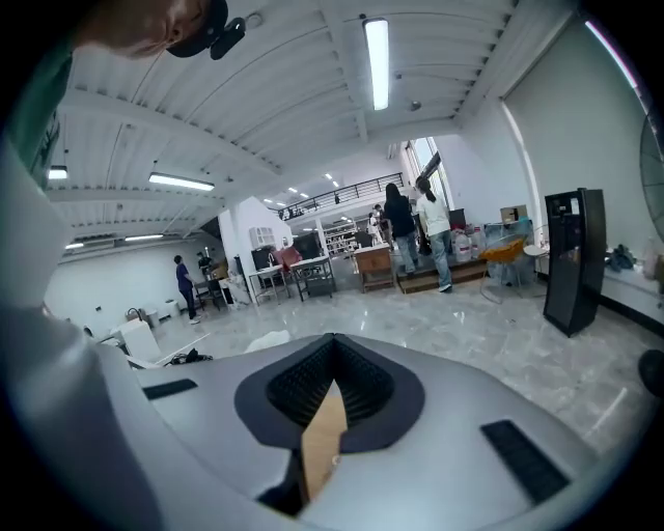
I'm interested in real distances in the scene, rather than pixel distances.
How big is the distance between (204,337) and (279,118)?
3.910m

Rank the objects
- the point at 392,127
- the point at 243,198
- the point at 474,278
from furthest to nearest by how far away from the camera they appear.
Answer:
the point at 243,198 > the point at 392,127 > the point at 474,278

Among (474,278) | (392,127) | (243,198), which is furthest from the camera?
(243,198)

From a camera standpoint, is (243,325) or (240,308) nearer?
(243,325)

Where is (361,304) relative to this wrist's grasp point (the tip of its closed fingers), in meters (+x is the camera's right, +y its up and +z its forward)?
(0.458, -0.682, 2.364)

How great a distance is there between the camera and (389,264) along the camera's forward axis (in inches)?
106.80

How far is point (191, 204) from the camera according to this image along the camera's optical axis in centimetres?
319.9

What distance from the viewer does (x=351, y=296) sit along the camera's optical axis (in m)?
2.936

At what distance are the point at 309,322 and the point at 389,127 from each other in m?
3.898

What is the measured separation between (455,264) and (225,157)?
181.26 inches

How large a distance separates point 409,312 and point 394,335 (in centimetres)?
48.5

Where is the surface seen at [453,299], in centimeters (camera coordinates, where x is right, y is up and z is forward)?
(159.5, -53.2, 175.4)

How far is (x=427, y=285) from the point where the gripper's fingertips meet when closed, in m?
2.661

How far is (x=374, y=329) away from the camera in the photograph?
1.696 meters

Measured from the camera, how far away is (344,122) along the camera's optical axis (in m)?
2.217

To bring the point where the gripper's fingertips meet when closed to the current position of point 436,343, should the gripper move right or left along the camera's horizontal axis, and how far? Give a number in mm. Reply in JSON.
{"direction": "right", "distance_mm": 929}

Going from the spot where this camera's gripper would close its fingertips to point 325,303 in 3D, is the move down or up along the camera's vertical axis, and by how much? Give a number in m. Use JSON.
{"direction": "down", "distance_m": 0.782}

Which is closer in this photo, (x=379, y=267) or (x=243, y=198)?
(x=379, y=267)

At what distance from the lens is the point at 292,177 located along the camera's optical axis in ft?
10.724

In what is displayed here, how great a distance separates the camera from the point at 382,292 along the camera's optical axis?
106.14 inches

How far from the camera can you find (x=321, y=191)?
4.959 metres

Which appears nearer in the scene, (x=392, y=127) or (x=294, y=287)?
(x=392, y=127)

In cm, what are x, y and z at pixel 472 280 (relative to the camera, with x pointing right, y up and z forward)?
(225.8, -34.8, 205.1)

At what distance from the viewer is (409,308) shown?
1918mm

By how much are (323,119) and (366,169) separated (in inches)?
116.54

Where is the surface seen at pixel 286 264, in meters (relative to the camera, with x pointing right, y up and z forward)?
(-1.219, -0.148, 3.966)

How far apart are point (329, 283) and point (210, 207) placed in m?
4.257
